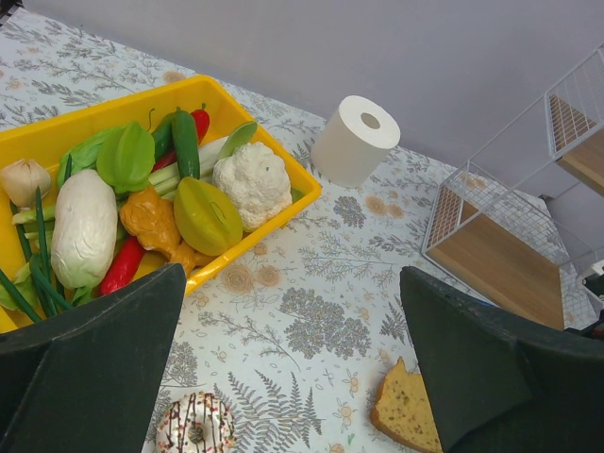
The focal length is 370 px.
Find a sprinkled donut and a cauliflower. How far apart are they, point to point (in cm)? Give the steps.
Sprinkled donut: pixel (193, 425), depth ~ 33.1 cm
Cauliflower: pixel (250, 184), depth ~ 43.2 cm
Offset in the image plane ~ 23.2 cm
Depth offset = 43.2 - 33.1 = 10.1 cm
Straight-line distance = sqrt(offset in the image plane**2 + depth offset**2) = sqrt(23.2**2 + 10.1**2) = 25.3 cm
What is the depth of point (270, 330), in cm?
43.4
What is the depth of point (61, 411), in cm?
7.3
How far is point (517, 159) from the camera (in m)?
0.813
